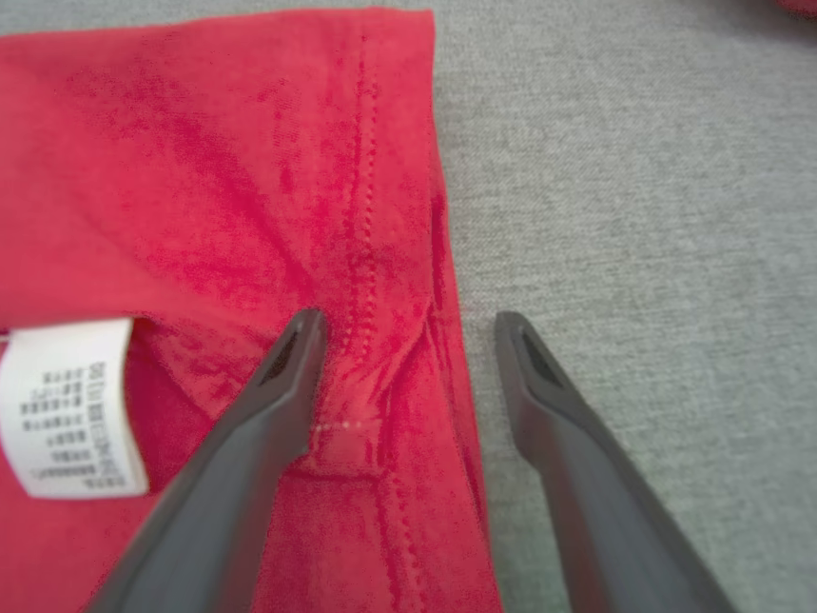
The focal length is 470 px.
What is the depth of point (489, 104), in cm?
12.8
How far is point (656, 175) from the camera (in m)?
0.116
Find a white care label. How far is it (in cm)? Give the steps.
Location: (66, 409)
Edges: (59, 325), (76, 499)
Span in the image = √((76 − 59)² + (499 − 325)²) = 175 px
True span ≈ 3.1 cm
Depth = focal length × true span ÷ span in the image = 470 × 3.1 ÷ 175 = 8.3 cm
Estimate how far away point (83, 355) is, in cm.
8.1
